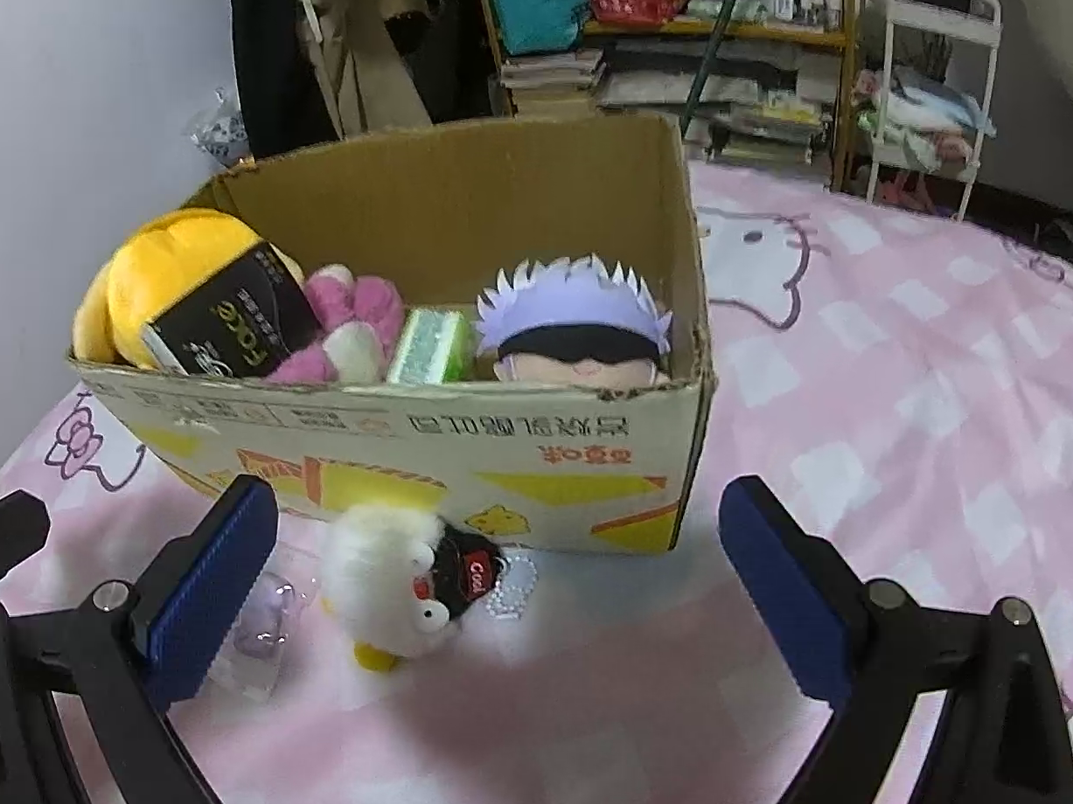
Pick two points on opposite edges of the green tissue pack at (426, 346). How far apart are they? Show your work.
Actual size: about 3.2 cm
Edges: (396, 346), (475, 346)
Size in pixels = 475 - 396 = 79 px
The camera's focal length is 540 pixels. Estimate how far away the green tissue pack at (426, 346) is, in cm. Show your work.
Distance = focal length * actual size / size in pixels = 540 * 3.2 / 79 = 21.9 cm
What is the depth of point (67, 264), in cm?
84.8
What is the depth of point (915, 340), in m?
0.232
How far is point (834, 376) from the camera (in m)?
0.230
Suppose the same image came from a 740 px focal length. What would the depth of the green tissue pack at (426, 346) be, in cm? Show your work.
Distance = focal length * actual size / size in pixels = 740 * 3.2 / 79 = 30.0 cm
